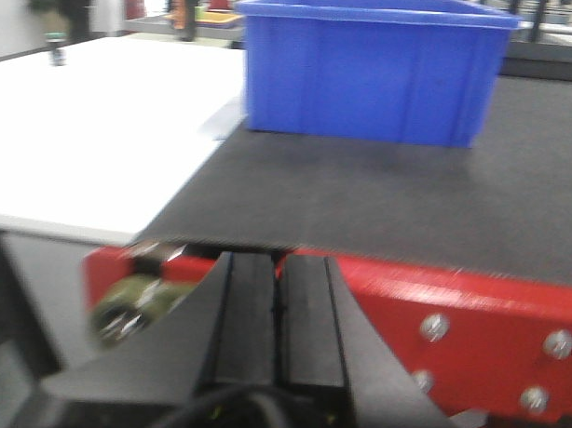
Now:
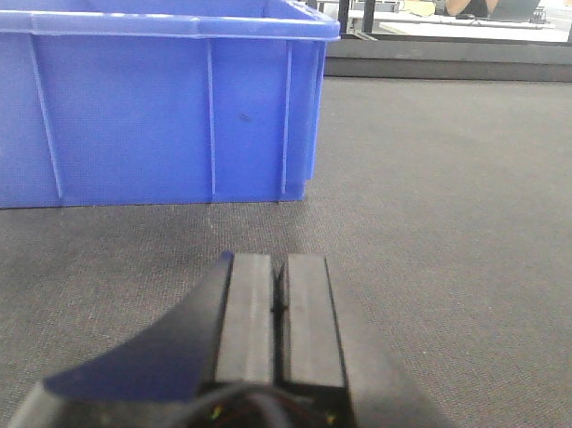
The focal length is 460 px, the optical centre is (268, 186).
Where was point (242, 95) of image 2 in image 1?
[438, 66]
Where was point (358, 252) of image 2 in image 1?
[513, 179]
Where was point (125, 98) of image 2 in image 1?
[360, 64]
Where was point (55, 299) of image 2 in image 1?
[318, 173]
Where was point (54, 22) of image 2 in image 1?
[331, 14]
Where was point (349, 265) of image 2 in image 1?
[506, 184]
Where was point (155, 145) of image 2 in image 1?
[372, 97]
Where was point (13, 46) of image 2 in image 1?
[303, 28]
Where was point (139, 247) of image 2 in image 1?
[358, 158]
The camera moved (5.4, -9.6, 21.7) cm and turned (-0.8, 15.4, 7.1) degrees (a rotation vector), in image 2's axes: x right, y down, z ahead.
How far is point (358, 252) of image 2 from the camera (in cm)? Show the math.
In image 1: (513, 179)
Lens distortion: small
Without the rotation = (513, 179) rotated by (0.8, -15.4, -7.1) degrees = (369, 153)
Shift in y = 153 - 252 = -99 px
Pixels from centre = 153 - 186 = -33 px
Depth = (focal length * move down - pixels from centre * move ahead) / shift = (460 * (-9.6) - (-33) * 21.7) / (-99) = (-4416 - (-716.1)) / (-99) = -3699.9 / (-99) = 37.4 cm
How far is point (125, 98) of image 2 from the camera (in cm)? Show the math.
In image 1: (360, 64)
Lens distortion: small
Without the rotation = (360, 64) rotated by (0.8, -15.4, -7.1) degrees = (220, 56)
Shift in x = 220 - 125 = 95 px
Pixels from centre = 220 - 268 = -48 px
Depth = (focal length * move right - pixels from centre * move ahead) / shift = (460 * 5.4 - (-48) * 21.7) / 95 = (2484 - (-1041.6)) / 95 = 3525.6 / 95 = 37.1 cm
